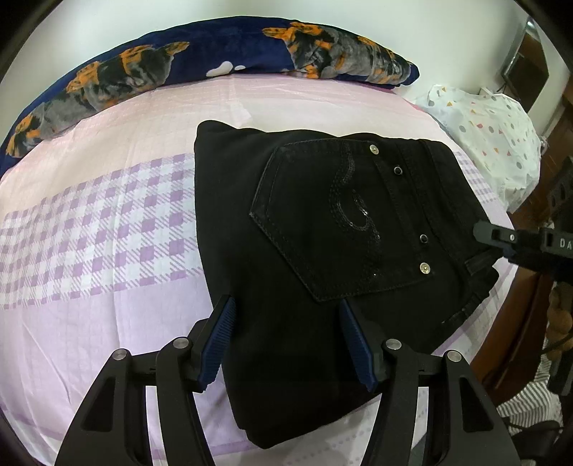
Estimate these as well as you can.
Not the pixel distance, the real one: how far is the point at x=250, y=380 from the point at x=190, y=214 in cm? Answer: 13.2 cm.
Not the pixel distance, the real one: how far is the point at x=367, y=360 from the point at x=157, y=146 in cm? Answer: 26.4 cm.
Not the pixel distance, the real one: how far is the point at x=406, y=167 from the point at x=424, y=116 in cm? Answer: 51.2 cm.
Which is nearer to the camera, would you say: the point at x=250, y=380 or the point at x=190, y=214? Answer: The point at x=250, y=380.
